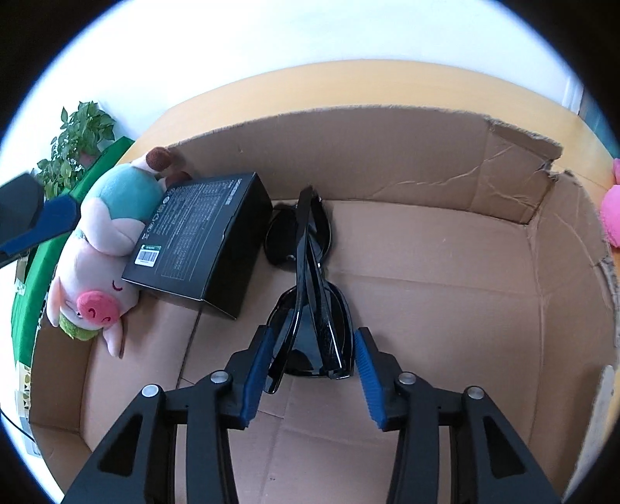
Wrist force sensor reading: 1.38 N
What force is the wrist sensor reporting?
The wrist sensor is reporting a force of 1.38 N.
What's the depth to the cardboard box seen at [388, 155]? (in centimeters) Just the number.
15.5
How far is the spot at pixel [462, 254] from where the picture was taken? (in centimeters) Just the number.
14.1
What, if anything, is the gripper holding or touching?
The gripper's jaws are open around the dark sunglasses, but it doesn't appear to be holding them yet.
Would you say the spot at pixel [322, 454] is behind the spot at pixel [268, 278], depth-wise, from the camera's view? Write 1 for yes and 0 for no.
0
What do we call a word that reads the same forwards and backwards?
A word that reads the same forwards and backwards is called a palindrome.
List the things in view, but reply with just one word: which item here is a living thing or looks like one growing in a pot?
Plant
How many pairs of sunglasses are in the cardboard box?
There is one pair of sunglasses in the box.
